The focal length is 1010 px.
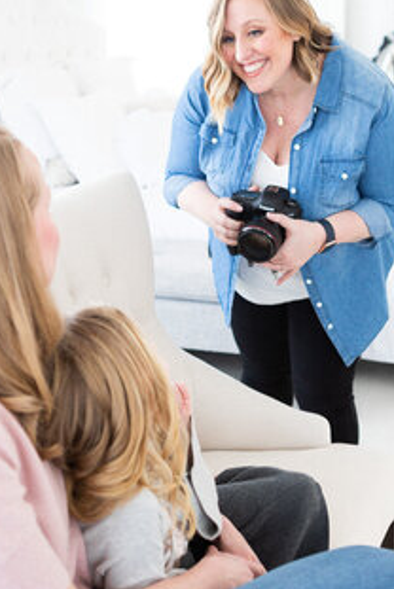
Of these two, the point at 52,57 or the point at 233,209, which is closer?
the point at 233,209

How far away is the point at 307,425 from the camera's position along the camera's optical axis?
1916 millimetres

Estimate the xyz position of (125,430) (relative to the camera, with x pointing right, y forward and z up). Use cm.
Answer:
(-8, 110, -15)

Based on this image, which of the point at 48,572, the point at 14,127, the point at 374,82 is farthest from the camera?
the point at 14,127

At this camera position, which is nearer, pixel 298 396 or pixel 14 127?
pixel 298 396

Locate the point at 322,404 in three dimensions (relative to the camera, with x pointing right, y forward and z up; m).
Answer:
(0.25, 2.05, -0.22)

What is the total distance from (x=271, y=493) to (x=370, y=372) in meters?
1.93

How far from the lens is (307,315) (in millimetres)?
1968

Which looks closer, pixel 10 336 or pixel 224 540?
pixel 10 336

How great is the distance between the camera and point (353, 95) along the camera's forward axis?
1829mm

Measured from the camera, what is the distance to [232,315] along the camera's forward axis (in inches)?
82.0

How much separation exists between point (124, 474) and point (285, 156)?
3.22 feet

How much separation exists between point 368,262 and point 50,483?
1062mm

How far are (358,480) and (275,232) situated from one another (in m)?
0.46

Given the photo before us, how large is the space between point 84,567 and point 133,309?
0.90m

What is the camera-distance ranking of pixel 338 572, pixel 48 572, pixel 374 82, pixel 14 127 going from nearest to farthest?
pixel 48 572
pixel 338 572
pixel 374 82
pixel 14 127

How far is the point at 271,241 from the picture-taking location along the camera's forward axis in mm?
1781

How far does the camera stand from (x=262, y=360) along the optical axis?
2111 mm

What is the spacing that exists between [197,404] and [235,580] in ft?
2.38

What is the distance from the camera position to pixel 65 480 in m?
1.10

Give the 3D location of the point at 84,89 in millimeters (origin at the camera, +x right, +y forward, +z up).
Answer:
(-439, 3921, 797)

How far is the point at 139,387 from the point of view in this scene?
112 centimetres

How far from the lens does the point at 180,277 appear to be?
3180 mm
